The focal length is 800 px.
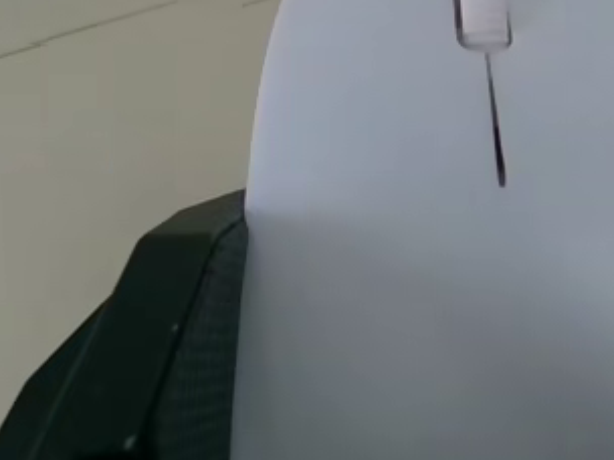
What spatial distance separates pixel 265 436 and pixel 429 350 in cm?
1.7

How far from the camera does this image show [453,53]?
0.311 ft

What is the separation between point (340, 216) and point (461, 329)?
0.058 ft

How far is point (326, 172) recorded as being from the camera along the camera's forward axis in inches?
3.47

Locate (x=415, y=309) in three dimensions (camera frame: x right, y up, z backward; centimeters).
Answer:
(1.1, -0.8, -7.9)

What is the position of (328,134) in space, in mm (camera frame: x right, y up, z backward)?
(2, 11, -91)

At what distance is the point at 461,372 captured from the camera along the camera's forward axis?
0.08 meters

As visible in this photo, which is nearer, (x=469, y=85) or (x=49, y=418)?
(x=49, y=418)

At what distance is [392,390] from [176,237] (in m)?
0.03

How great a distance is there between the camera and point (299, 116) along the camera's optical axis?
0.09m

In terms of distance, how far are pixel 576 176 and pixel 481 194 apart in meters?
0.01

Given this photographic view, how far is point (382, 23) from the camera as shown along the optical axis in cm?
10.0

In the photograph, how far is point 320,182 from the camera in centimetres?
8.8

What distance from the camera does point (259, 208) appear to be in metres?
0.09

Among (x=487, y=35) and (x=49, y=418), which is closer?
(x=49, y=418)

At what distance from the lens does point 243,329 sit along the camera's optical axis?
0.08m

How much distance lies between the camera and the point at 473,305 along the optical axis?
0.08 meters

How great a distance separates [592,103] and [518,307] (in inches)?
1.08

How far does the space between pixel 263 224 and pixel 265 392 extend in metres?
0.02

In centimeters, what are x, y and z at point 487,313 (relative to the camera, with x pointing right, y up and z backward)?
(1.8, -0.8, -7.8)
